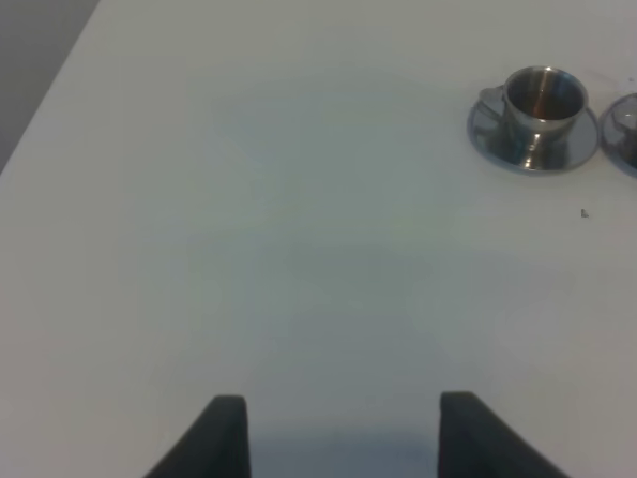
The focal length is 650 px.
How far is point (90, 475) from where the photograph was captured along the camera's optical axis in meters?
0.284

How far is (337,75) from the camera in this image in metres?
0.429

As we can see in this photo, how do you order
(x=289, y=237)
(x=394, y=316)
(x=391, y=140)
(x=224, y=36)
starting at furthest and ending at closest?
(x=224, y=36) → (x=391, y=140) → (x=289, y=237) → (x=394, y=316)

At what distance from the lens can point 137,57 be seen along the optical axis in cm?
44.0

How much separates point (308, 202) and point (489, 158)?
0.112m

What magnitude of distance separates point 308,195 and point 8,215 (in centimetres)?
16.7

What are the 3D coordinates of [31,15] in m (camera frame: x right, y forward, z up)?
(-0.218, 0.504, 0.169)

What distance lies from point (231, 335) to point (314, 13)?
256 mm

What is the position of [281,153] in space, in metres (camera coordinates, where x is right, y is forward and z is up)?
(-0.022, 0.390, 0.051)

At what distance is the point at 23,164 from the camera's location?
387 millimetres

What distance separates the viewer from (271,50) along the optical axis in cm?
44.3

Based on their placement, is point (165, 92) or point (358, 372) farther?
point (165, 92)

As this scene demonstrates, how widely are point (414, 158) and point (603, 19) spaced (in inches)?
7.55

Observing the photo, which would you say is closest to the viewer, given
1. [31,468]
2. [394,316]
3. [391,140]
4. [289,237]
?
[31,468]

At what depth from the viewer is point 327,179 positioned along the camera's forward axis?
37.9 cm

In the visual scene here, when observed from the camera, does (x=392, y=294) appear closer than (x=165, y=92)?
Yes

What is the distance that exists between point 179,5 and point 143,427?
308 millimetres

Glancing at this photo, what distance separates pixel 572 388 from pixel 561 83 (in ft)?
0.589

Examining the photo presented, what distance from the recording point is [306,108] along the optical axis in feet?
1.350

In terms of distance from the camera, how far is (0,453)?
0.953 ft

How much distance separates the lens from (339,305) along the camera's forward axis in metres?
0.330

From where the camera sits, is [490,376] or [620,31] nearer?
[490,376]

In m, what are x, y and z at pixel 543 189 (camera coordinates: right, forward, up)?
(0.129, 0.373, 0.029)
